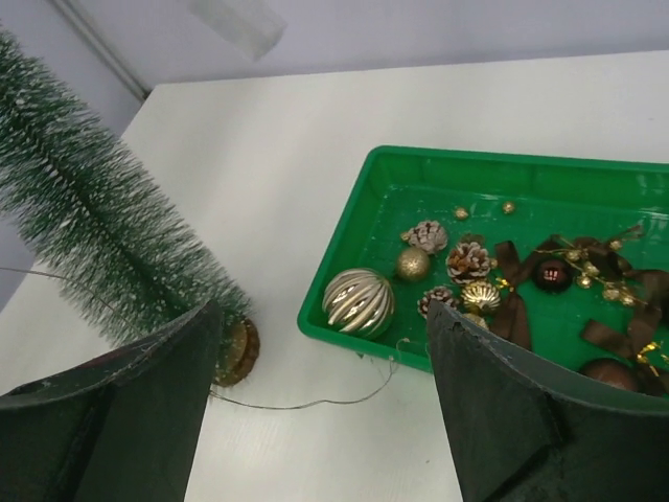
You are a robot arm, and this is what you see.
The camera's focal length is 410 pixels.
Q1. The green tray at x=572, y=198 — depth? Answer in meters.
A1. 0.435 m

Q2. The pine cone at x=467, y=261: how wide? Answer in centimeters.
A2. 4.1 cm

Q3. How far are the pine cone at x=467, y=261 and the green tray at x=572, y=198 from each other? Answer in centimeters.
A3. 14.0 cm

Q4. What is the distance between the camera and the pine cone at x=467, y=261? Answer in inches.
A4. 16.2 in

